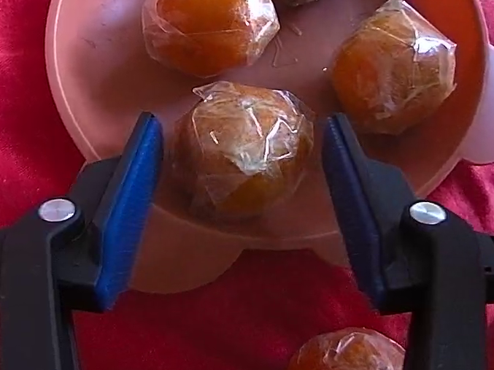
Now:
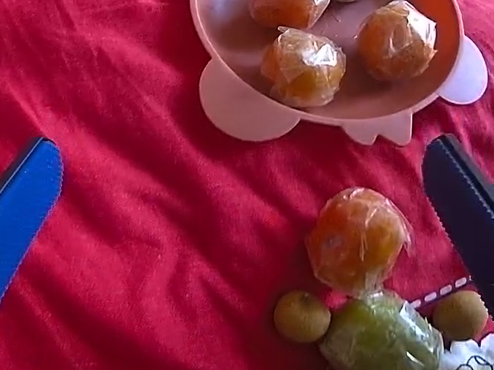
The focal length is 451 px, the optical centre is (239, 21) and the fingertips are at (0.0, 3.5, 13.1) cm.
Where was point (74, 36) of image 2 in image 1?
out of view
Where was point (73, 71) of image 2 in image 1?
out of view
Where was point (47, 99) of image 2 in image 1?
out of view
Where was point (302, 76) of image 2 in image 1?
[238, 191]
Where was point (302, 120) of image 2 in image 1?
[246, 249]
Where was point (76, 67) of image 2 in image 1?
out of view
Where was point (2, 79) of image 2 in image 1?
out of view
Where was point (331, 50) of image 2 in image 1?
[287, 129]
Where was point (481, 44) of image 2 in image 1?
out of view
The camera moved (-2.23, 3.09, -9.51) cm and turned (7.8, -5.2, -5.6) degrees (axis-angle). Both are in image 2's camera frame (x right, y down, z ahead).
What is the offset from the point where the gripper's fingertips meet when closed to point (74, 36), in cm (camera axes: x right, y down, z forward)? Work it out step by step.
Match in image 1: out of view, so can't triangulate
Depth: about 20.8 cm
Right of the camera: about -8.0 cm
Down from the camera: about 0.7 cm
Offset = (right, down, depth) - fingertips = (-8.0, 0.7, 20.8) - (0.0, 3.5, 13.1) = (-8.0, -2.8, 7.7) cm
Is that point where the fingertips would close? no
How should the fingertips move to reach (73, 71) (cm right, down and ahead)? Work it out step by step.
Match in image 1: out of view, so can't triangulate
Depth: about 20.0 cm
Right of the camera: about -7.8 cm
Down from the camera: about 2.3 cm
Offset = (right, down, depth) - fingertips = (-7.8, 2.3, 20.0) - (0.0, 3.5, 13.1) = (-7.8, -1.2, 6.9) cm
Is that point where the fingertips would close? no
